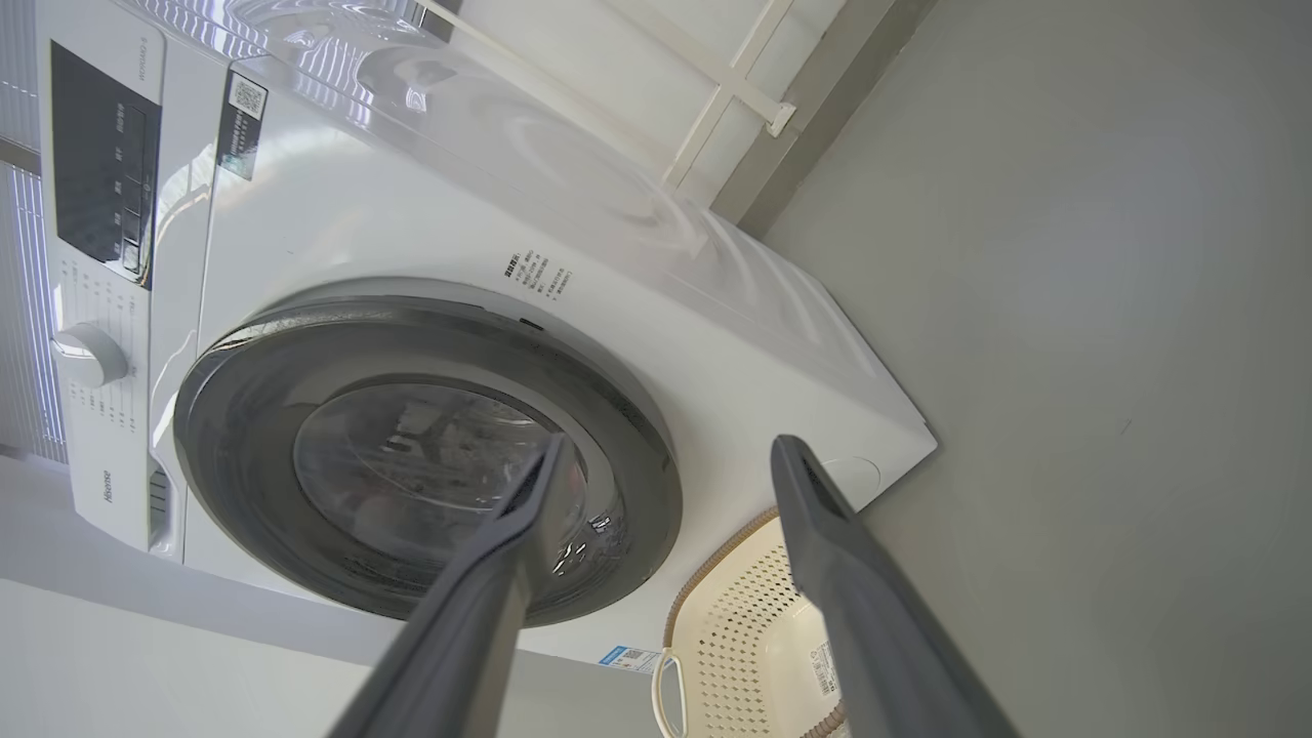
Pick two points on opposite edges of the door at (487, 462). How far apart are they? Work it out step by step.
Actual size: about 45.1 cm
Edges: (176, 446), (677, 473)
Size in pixels = sqrt((677 - 176)^2 + (473 - 446)^2) = 502 px
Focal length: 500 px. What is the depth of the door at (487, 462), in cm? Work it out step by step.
Distance from the camera = focal length * actual size / size in pixels = 500 * 45.1 / 502 = 44.9 cm
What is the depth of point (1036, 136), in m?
0.628
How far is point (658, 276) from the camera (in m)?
0.445
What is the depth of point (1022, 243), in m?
0.589
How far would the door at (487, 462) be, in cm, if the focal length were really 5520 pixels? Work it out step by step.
Distance from the camera = focal length * actual size / size in pixels = 5520 * 45.1 / 502 = 495.9 cm
